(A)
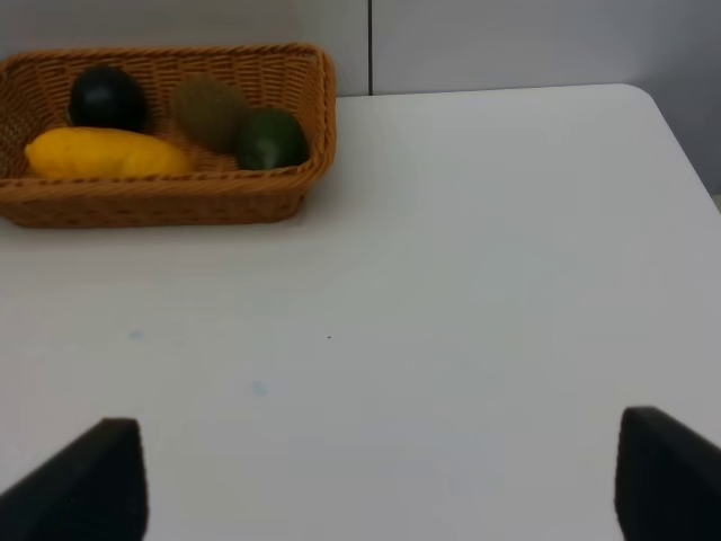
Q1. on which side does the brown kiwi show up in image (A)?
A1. Left

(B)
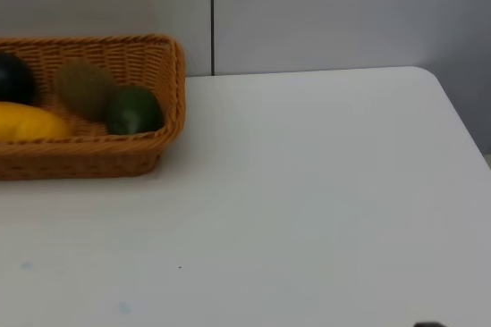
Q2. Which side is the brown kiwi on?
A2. Left

